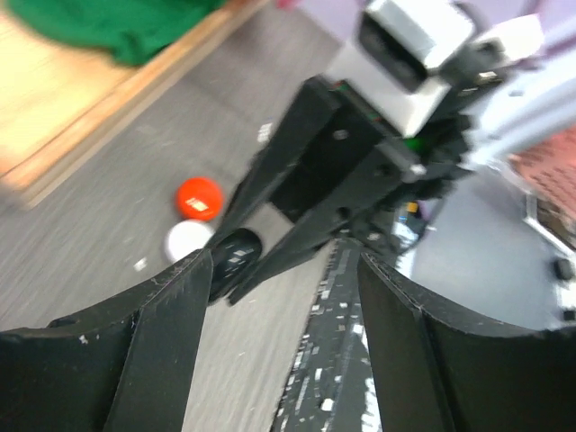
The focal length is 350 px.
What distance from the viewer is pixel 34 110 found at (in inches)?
13.33

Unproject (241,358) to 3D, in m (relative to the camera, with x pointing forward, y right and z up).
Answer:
(0.359, -0.047, -0.144)

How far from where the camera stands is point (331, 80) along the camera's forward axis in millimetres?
193

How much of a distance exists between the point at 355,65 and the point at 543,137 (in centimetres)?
29.3

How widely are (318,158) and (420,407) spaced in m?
0.155

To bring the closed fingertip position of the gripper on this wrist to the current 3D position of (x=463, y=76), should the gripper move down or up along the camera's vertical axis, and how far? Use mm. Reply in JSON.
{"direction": "up", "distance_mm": 77}

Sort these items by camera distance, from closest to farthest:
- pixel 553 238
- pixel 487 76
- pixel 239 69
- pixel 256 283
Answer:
1. pixel 487 76
2. pixel 256 283
3. pixel 239 69
4. pixel 553 238

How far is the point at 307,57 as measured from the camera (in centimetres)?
56.7

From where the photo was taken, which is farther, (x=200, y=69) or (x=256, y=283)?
(x=200, y=69)

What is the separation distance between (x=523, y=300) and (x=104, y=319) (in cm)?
72.3

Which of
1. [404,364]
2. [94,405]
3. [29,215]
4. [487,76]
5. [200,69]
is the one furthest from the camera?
[200,69]

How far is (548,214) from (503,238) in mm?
186

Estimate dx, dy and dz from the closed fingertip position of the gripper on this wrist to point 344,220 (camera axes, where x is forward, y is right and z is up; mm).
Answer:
(44, 33, 16)

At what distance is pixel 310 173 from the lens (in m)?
0.222

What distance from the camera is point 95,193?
1.130 feet

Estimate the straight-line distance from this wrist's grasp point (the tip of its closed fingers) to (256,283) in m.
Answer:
0.053

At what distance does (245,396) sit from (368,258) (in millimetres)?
279

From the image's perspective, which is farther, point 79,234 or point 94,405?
point 79,234

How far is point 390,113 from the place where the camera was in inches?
7.46

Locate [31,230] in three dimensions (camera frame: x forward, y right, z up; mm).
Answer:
(309, -226, -12)

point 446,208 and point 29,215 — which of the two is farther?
point 446,208

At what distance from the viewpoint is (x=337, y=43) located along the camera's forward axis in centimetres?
61.9

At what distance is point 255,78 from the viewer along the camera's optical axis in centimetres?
49.8

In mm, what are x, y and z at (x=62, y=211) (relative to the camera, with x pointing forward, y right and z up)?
(325, -210, 5)

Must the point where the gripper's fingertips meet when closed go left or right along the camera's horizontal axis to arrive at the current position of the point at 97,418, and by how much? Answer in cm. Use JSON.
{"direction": "left", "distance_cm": 3.4}

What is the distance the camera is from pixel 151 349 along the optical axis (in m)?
0.084
